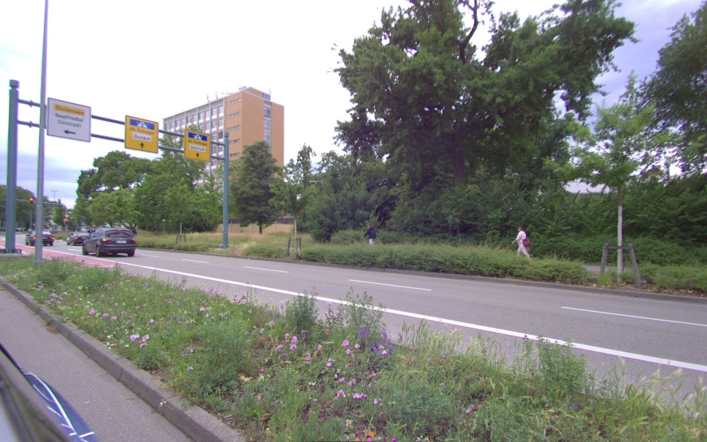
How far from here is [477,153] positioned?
24287 mm

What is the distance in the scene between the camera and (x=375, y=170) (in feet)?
119

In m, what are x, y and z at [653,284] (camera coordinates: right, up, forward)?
(8.08, -1.67, 9.71)

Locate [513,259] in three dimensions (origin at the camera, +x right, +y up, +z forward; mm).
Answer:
(5374, -1241, 11921)

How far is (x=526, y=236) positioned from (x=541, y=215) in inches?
88.4

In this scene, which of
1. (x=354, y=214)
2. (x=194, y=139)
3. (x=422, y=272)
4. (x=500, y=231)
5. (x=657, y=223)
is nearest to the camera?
(x=422, y=272)

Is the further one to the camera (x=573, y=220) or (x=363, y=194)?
(x=363, y=194)

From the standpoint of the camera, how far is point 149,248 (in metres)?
31.2

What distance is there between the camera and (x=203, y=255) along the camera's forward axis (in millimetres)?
24101

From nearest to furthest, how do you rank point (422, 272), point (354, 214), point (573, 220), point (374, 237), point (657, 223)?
1. point (422, 272)
2. point (657, 223)
3. point (573, 220)
4. point (374, 237)
5. point (354, 214)

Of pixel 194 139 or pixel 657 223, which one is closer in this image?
pixel 657 223

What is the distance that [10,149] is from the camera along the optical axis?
1585 centimetres

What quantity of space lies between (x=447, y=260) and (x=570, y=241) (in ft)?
22.8

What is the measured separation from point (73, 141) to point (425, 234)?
18697 mm

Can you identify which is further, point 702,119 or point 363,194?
point 363,194

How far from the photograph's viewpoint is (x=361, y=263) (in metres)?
15.4

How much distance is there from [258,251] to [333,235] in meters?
9.28

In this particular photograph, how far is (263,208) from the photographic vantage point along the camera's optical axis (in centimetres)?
3990

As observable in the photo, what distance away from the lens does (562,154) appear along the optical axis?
35.9 meters

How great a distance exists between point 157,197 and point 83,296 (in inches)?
1858

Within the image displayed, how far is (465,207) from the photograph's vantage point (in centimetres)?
1961

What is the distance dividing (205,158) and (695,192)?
24.3 m

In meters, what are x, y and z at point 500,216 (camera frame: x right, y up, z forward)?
(7.42, 0.15, 17.93)
